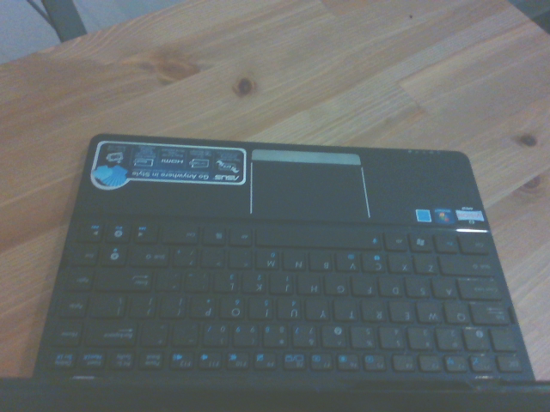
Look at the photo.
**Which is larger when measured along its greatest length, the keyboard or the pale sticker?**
the keyboard

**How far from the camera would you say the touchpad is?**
36.9 centimetres

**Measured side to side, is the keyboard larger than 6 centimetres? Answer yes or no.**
yes

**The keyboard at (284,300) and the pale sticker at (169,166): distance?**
12.8 centimetres

